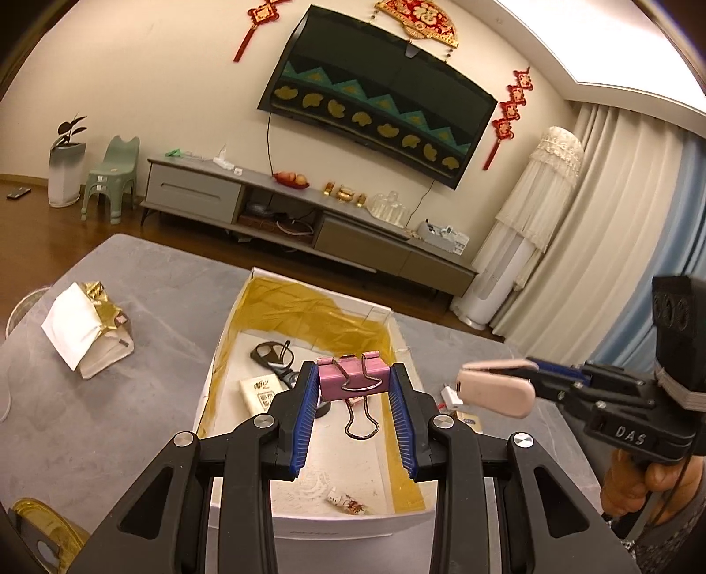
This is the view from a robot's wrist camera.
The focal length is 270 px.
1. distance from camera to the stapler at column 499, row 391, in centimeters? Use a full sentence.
Measured from the camera, the stapler at column 499, row 391 is 14.5 centimeters away.
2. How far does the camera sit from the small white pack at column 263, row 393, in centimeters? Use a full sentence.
From where the picture was taken, the small white pack at column 263, row 393 is about 31.2 centimeters away.
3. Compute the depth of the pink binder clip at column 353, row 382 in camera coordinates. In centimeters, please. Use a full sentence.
The pink binder clip at column 353, row 382 lies at roughly 11.7 centimeters from the camera.
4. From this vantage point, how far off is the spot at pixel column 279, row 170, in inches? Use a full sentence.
The spot at pixel column 279, row 170 appears at a camera distance of 62.3 inches.
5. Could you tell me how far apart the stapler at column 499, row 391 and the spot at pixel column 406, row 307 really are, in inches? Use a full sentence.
The 3D distance between the stapler at column 499, row 391 and the spot at pixel column 406, row 307 comes to 67.2 inches.
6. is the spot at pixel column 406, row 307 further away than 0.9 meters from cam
Yes
